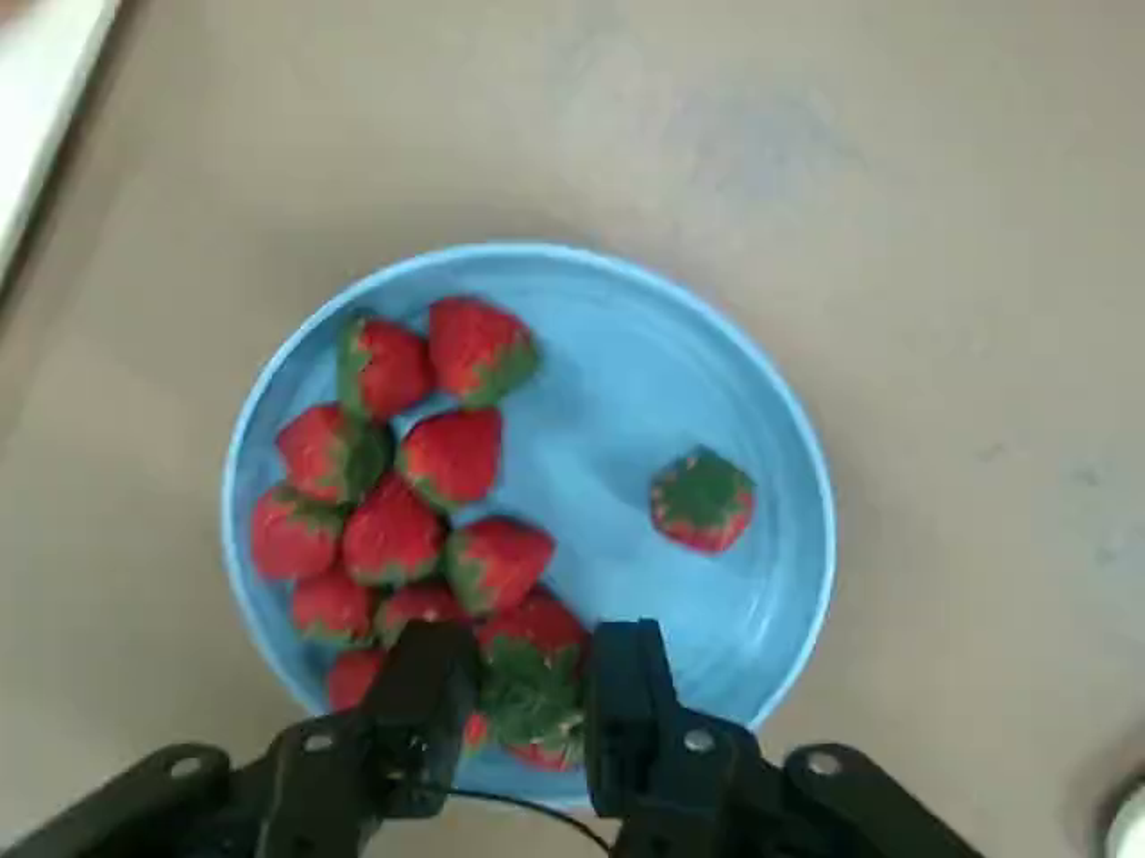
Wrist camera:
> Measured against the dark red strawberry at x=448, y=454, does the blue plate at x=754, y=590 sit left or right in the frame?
right
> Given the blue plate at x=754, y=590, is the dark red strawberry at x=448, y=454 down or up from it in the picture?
up
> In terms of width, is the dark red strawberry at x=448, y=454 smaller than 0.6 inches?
No.
